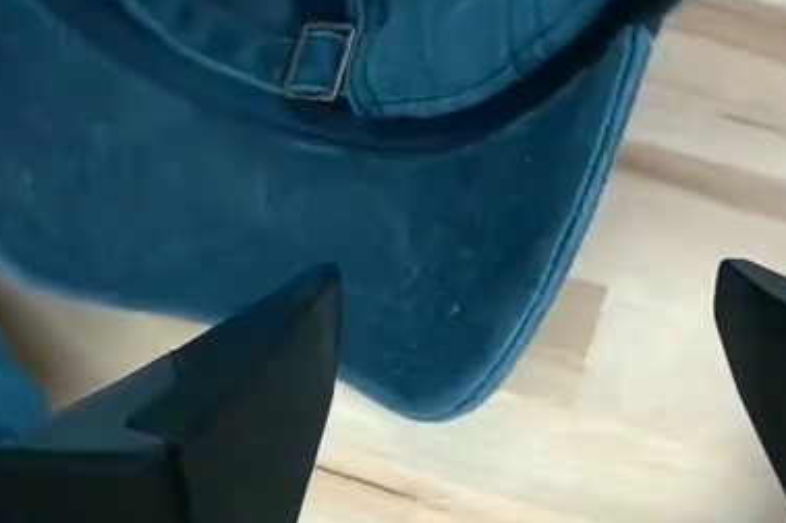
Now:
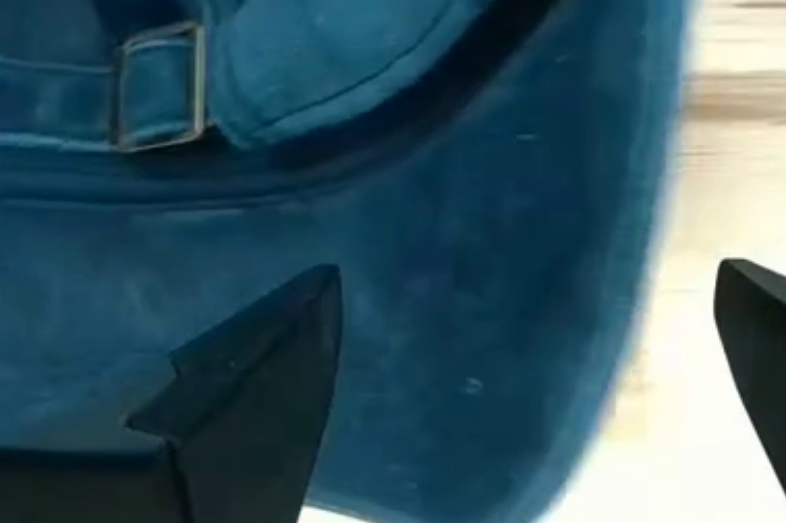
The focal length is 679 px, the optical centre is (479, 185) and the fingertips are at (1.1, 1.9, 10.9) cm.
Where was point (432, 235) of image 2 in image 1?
[454, 203]
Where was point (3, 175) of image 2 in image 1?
[209, 88]
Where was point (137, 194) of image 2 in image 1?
[283, 124]
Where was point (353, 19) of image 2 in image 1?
[448, 57]
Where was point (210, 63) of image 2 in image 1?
[354, 55]
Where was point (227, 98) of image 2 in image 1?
[358, 81]
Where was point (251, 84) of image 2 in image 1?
[376, 77]
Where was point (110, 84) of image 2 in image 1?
[289, 50]
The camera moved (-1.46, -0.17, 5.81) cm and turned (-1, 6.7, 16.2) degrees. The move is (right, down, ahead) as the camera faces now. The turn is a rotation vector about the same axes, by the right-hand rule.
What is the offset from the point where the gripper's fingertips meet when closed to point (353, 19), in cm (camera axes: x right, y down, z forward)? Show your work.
Same point in image 1: (448, 57)
Lens distortion: small
Without the rotation = (448, 57) rotated by (1, -6.7, -16.2) degrees = (331, 68)
Shift in y = 68 - 19 = 49 px
Pixels from centre = 68 - 185 = -117 px
Depth = (focal length · move down - pixels from centre · move ahead) / shift = (679 · (-0.17) - (-117) · 5.81) / 49 = (-115.43 - (-679.77)) / 49 = 564.34 / 49 = 11.5 cm
Right of the camera = (x - centre x) · depth / focal length = (353 - 479) · 11.5 / 679 = -2.1 cm
Down from the camera = (y - centre y) · depth / focal length = (19 - 185) · 11.5 / 679 = -2.8 cm
Offset = (right, down, depth) - fingertips = (-2.1, -2.8, 11.5) - (1.1, 1.9, 10.9) = (-3.2, -4.7, 0.6) cm
Between the fingers? no
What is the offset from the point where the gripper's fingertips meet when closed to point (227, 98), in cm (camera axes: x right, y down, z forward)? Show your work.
Same point in image 1: (358, 81)
Lens distortion: small, but the shift is too small to rely on once the turn is undone
Estimated depth ≈ 12.0 cm
Right of the camera = (x - centre x) · depth / focal length = (227 - 479) · 12.0 / 679 = -4.5 cm
Down from the camera = (y - centre y) · depth / focal length = (98 - 185) · 12.0 / 679 = -1.5 cm
Offset = (right, down, depth) - fingertips = (-4.5, -1.5, 12.0) - (1.1, 1.9, 10.9) = (-5.6, -3.4, 1.1) cm
Between the fingers? no
